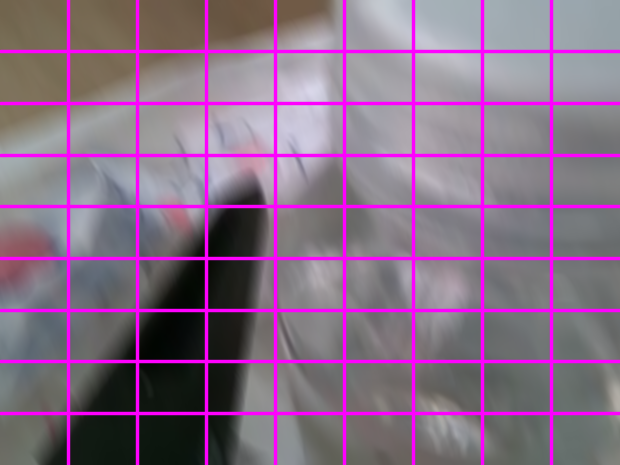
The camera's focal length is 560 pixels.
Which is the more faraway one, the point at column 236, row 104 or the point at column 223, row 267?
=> the point at column 236, row 104
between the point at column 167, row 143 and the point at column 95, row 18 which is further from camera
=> the point at column 95, row 18
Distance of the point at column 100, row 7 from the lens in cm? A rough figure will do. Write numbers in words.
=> thirty-eight centimetres
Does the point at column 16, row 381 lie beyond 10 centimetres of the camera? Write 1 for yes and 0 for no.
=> 1
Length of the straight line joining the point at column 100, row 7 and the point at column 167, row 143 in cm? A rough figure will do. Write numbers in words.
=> twenty-four centimetres
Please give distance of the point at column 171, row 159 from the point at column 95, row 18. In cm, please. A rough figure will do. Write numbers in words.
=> twenty-three centimetres
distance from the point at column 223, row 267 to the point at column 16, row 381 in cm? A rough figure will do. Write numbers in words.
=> fourteen centimetres
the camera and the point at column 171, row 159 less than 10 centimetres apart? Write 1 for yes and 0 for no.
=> 0
